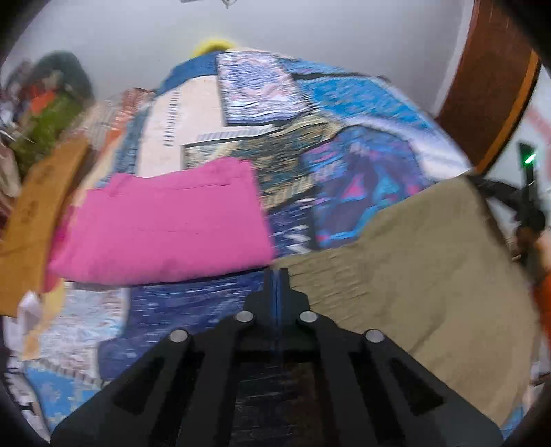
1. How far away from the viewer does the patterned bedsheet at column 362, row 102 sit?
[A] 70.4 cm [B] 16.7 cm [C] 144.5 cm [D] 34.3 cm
[D] 34.3 cm
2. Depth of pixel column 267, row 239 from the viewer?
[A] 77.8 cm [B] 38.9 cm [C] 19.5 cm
[C] 19.5 cm
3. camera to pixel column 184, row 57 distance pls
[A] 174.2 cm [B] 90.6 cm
[B] 90.6 cm
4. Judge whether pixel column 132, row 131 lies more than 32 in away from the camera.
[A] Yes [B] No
[B] No
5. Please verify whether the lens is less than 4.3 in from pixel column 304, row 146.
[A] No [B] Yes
[A] No
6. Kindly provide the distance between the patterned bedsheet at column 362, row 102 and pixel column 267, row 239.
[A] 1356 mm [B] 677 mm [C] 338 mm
[C] 338 mm
